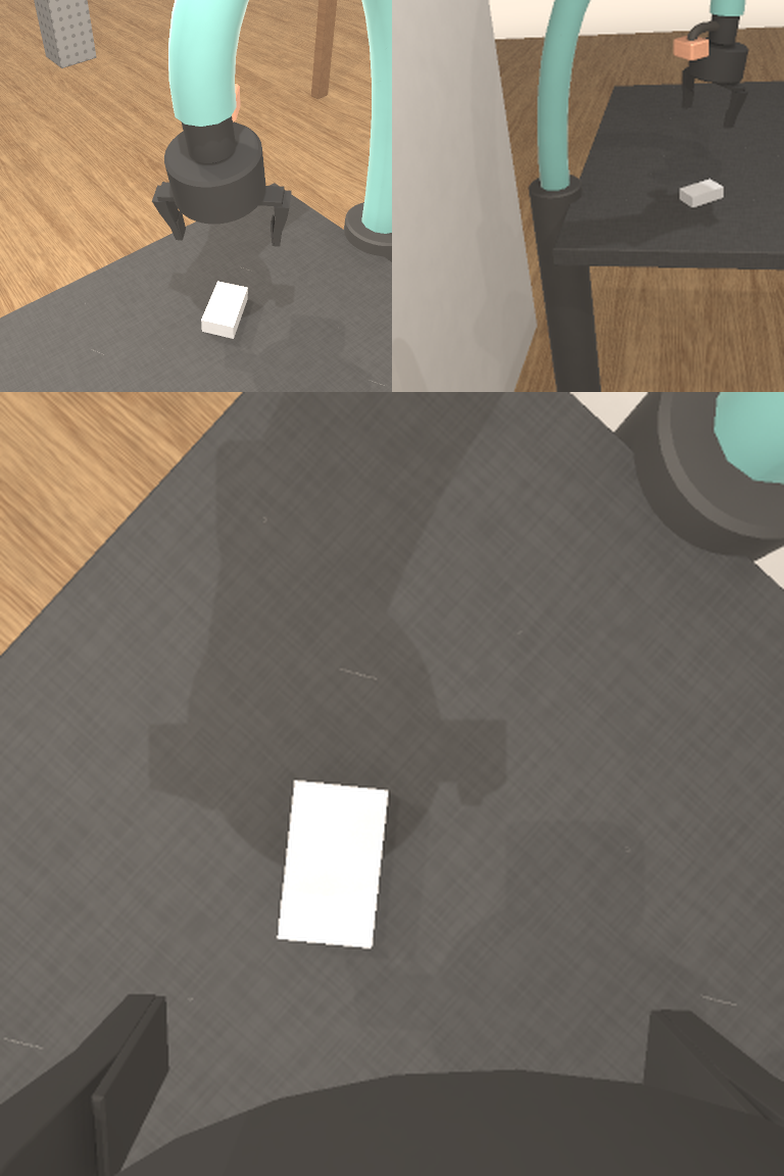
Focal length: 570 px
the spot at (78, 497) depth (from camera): 0.954 m
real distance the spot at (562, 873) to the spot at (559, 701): 0.072 m
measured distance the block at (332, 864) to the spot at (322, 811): 0.021 m
